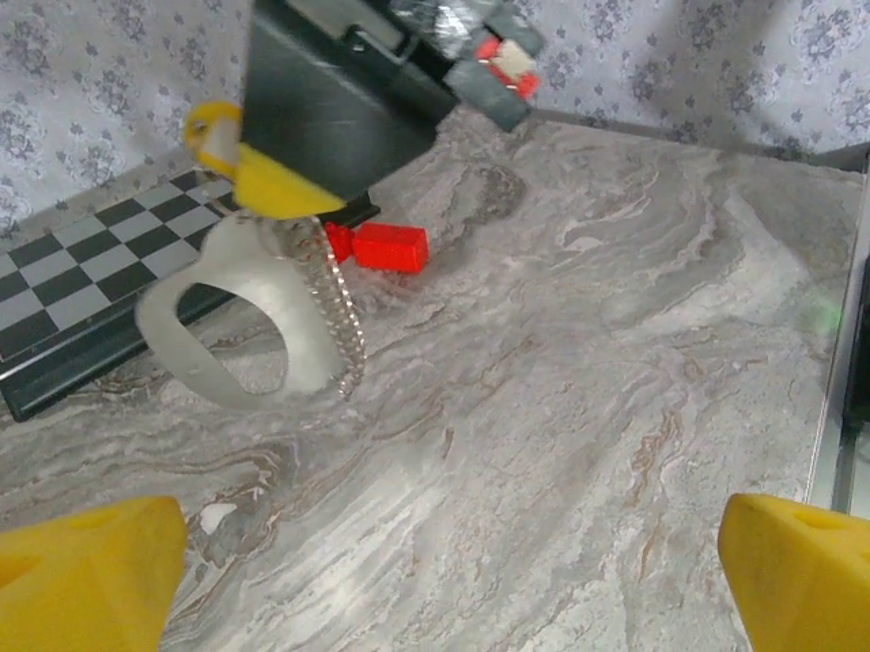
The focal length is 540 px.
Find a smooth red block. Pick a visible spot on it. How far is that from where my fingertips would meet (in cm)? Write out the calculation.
Where the fingertips would meet: pixel (449, 527), depth ≈ 9.3 cm
Smooth red block: pixel (388, 247), depth ≈ 46.1 cm
Forward = object depth − fingertip depth = 46.1 − 9.3 = 36.8 cm
Right of the fingertips ≈ -4.7 cm
Down from the fingertips ≈ -10.3 cm
Straight-line distance = √(forward² + right² + down²) = √(36.8² + (-4.7)² + (-10.3)²) = 38.5 cm
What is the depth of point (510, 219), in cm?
51.9
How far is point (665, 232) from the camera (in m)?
0.481
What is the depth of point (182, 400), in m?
0.390
